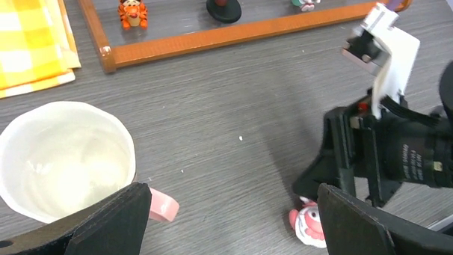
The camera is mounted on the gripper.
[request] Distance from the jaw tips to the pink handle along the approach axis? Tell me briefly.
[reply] Estimated 2.3 centimeters.
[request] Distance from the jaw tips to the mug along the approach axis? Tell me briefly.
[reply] Estimated 8.0 centimeters.
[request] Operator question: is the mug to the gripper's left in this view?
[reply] Yes.
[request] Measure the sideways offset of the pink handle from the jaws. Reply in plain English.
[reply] 4.9 centimeters to the left to line up with the pink handle.
